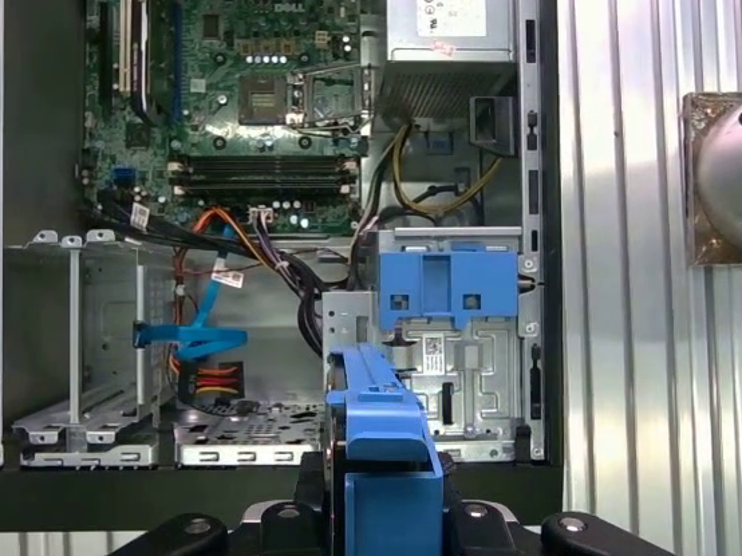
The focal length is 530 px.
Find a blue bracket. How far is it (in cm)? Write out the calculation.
Position in the image: (393, 507)
Opposite edges: (353, 470), (438, 462)
Size in pixels = sqrt((438 - 353)^2 + (470 - 462)^2) = 85 px
True size ≈ 1.9 cm
Distance = focal length * true size / size in pixels = 530 * 1.9 / 85 = 11.8 cm
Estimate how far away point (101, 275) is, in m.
0.474
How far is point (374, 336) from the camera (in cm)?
32.0
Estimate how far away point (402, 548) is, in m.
0.115
